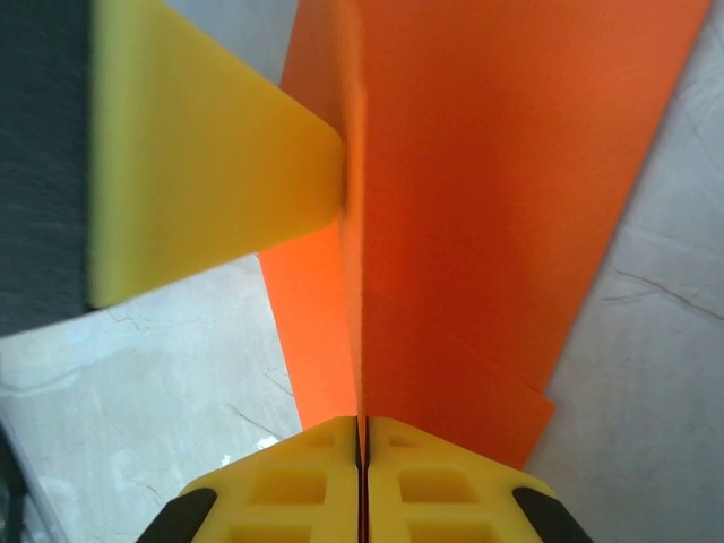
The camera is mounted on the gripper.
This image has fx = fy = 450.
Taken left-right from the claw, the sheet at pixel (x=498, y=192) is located 2.5 cm to the right.
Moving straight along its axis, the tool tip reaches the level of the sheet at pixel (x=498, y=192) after 1.3 cm.
